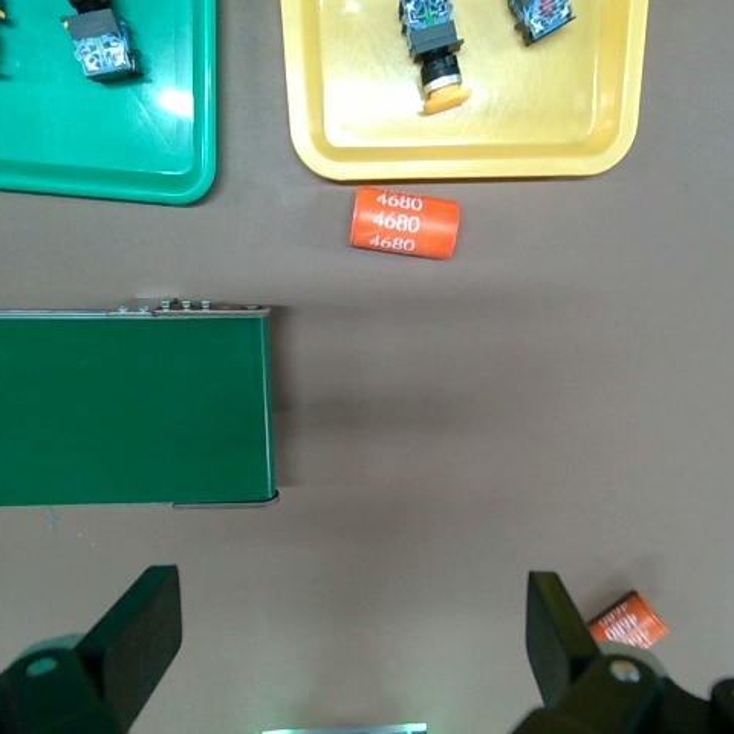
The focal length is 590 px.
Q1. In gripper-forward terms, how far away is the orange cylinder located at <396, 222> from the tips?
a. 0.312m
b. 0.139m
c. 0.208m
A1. a

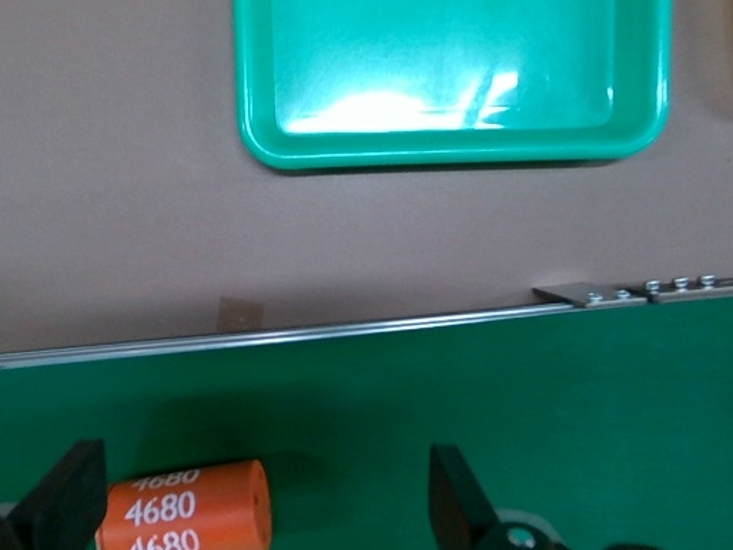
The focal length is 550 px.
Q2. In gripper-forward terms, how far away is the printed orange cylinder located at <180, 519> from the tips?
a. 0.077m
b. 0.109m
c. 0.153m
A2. a

